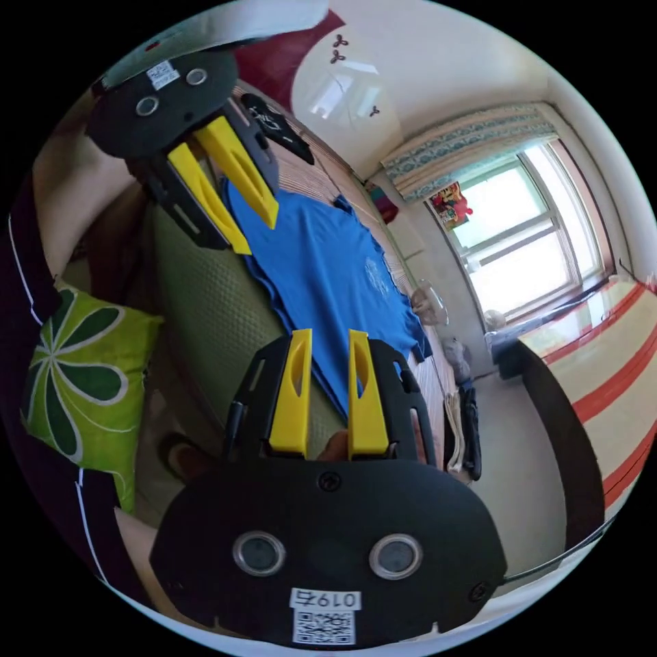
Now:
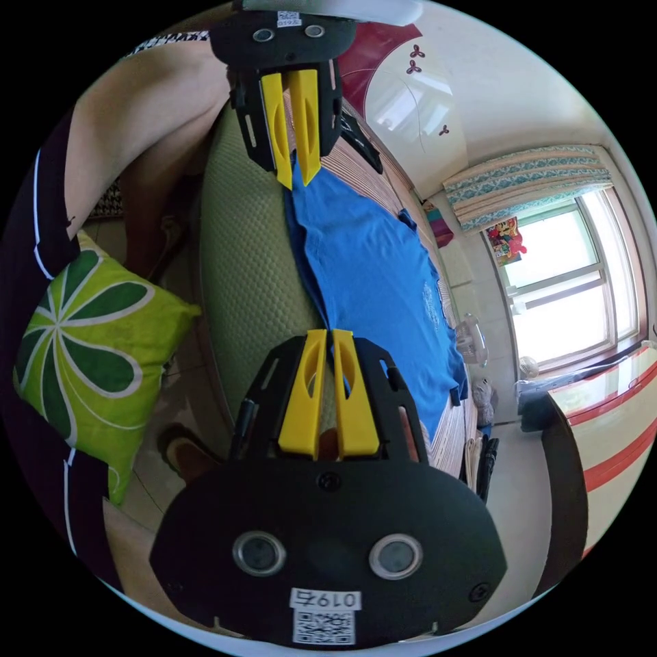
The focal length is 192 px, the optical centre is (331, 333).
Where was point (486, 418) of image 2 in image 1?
[463, 374]
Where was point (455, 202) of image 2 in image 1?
[395, 178]
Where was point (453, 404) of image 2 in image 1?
[417, 360]
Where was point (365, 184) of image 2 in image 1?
[292, 179]
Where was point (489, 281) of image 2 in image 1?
[441, 246]
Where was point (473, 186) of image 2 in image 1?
[411, 159]
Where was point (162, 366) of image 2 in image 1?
[142, 372]
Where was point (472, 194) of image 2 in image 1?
[411, 167]
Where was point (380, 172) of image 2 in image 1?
[312, 163]
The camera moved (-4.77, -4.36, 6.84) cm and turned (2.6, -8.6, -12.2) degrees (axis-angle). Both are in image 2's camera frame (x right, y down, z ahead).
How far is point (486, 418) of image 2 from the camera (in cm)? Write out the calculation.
Match in image 1: (463, 374)
Lens distortion: too large to triangulate
Depth ≈ 197.4 cm
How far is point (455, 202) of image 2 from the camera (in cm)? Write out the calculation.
Match in image 1: (395, 178)
Lens distortion: too large to triangulate
Depth ≈ 200.6 cm
